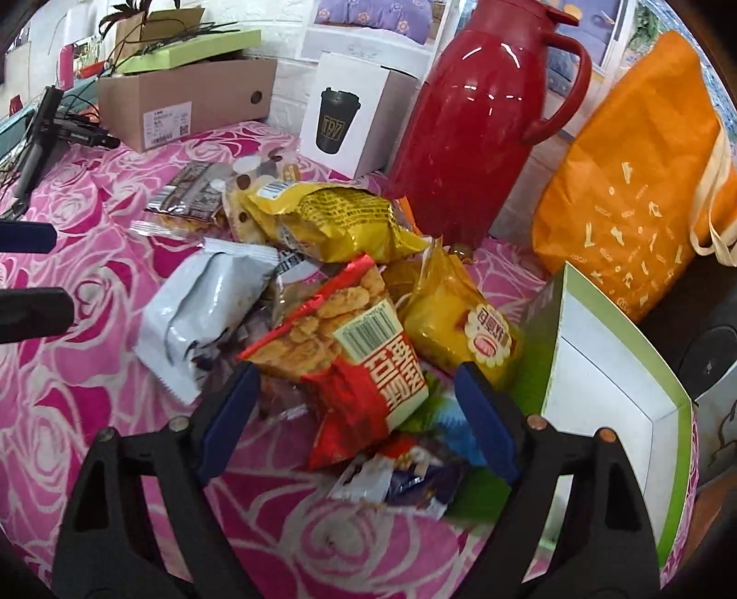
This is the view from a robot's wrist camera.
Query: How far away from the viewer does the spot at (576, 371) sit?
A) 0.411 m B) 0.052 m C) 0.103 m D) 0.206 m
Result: D
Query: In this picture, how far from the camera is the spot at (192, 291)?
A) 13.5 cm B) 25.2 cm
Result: A
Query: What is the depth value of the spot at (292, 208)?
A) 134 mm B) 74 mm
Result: A
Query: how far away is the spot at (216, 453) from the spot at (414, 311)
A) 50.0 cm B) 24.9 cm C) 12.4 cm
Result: C
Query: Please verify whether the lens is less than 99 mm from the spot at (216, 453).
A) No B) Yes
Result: B
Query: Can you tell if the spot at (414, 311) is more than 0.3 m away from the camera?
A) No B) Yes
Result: A
